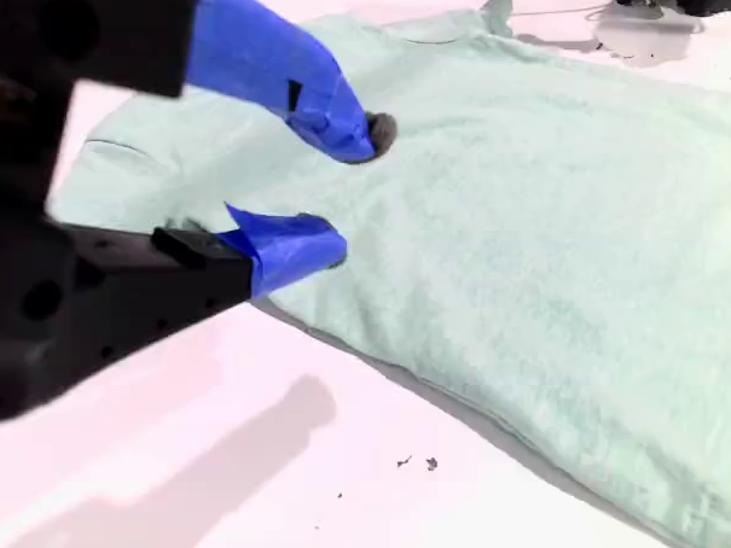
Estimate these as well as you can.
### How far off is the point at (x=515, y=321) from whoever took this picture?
The photo places the point at (x=515, y=321) at a depth of 167 millimetres.

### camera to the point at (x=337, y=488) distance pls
The point at (x=337, y=488) lies at roughly 130 millimetres from the camera.

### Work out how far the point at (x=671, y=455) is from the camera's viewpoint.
The point at (x=671, y=455) is at a depth of 135 millimetres.

